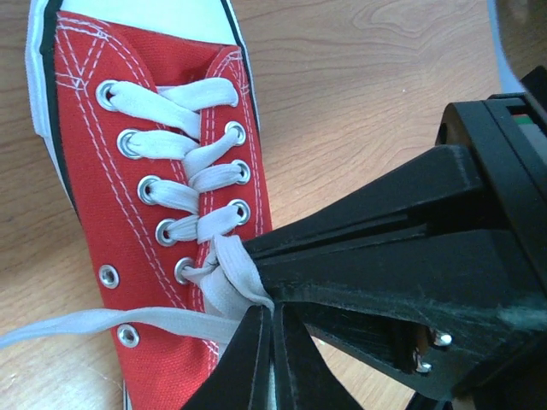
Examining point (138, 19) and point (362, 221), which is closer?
point (362, 221)

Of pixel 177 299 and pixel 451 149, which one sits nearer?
pixel 451 149

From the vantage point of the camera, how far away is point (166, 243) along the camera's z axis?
11.4 cm

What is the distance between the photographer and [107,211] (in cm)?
10.6

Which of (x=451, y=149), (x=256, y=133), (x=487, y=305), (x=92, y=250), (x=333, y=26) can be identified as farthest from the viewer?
(x=333, y=26)

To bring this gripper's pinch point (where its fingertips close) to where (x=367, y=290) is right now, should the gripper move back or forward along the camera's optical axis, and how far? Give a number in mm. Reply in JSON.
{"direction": "back", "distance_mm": 20}

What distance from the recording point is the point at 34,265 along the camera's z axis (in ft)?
0.417

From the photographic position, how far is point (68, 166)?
0.109m

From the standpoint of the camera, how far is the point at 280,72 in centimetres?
21.0

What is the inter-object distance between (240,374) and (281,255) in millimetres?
41

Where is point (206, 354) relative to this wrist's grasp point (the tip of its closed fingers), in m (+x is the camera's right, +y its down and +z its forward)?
(-0.022, 0.015, 0.017)

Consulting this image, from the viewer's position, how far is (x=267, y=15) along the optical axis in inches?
8.06

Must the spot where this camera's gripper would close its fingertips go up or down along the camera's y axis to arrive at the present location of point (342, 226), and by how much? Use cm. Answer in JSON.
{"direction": "up", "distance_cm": 2.9}

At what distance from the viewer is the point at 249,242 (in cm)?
10.3

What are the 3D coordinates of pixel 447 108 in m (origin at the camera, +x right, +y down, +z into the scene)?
(0.056, -0.031, 0.105)

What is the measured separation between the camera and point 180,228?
11.7 centimetres

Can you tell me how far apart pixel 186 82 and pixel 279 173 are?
0.091 metres

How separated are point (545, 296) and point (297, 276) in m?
0.051

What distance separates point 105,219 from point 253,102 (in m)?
0.091

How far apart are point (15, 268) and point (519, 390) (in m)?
0.162

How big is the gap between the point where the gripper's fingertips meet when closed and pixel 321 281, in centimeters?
2.4

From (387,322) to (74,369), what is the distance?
12.4 cm

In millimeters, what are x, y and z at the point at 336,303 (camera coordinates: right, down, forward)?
(17, 24, 84)

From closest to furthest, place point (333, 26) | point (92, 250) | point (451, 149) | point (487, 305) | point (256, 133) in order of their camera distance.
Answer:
point (487, 305) < point (451, 149) < point (92, 250) < point (256, 133) < point (333, 26)

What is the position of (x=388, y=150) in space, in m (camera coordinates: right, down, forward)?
(0.100, -0.048, 0.283)

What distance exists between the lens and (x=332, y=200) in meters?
0.236

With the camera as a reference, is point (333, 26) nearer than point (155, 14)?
No
